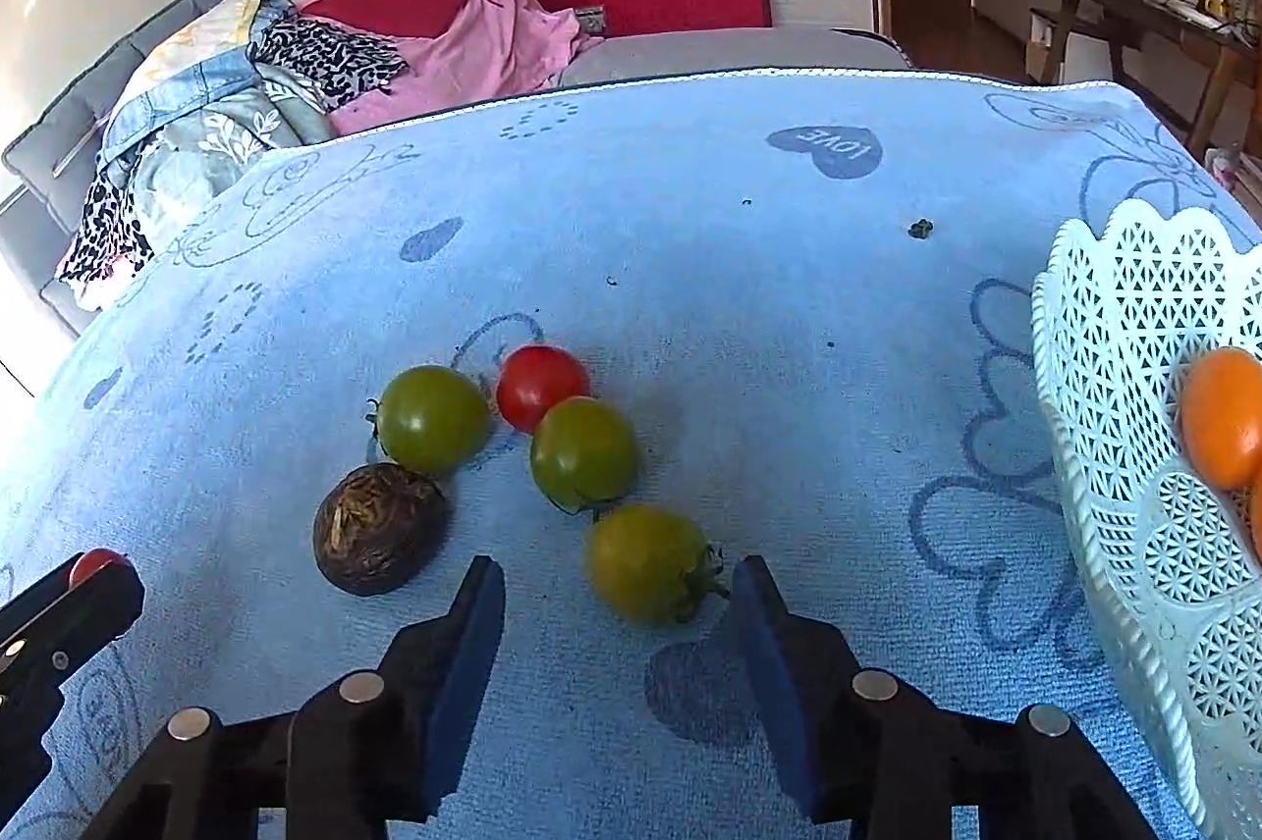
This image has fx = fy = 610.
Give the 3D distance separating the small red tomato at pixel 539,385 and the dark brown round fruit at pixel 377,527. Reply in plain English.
Best guess: 6.2 centimetres.
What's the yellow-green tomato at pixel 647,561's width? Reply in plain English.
I'd estimate 3.1 centimetres.
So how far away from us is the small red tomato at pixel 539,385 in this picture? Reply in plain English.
17.6 centimetres.
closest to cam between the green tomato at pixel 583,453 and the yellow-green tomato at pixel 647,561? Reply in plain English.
Going with the yellow-green tomato.
